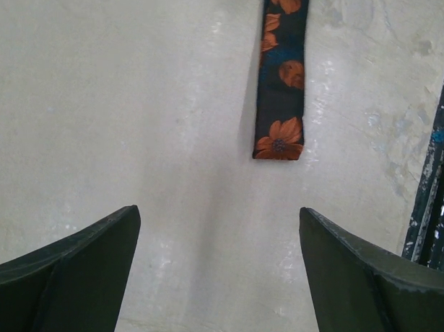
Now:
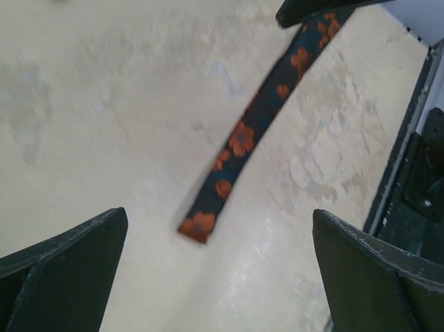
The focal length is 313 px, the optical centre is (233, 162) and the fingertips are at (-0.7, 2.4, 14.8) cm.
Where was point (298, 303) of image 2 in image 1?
[378, 147]
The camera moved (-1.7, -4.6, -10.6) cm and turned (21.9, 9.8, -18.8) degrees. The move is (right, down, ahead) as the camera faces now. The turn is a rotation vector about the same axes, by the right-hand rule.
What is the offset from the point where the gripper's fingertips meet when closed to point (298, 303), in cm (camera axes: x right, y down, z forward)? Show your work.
Same point in image 1: (378, 147)
Lens distortion: small
With the camera's turn undone = (378, 147) rotated by (-21.9, -9.8, 18.8) degrees = (304, 307)
Disparity in x = 304 - 298 = 6 px, too small to triangulate
Depth by eye ≈ 35.7 cm
Right of the camera ≈ 7.5 cm
Down from the camera ≈ 16.3 cm
Offset = (right, down, depth) - fingertips = (7.5, 16.3, 35.7) - (-0.7, 2.4, 14.8) = (8.2, 13.9, 20.9) cm
Would the fingertips close on that exact spot? no
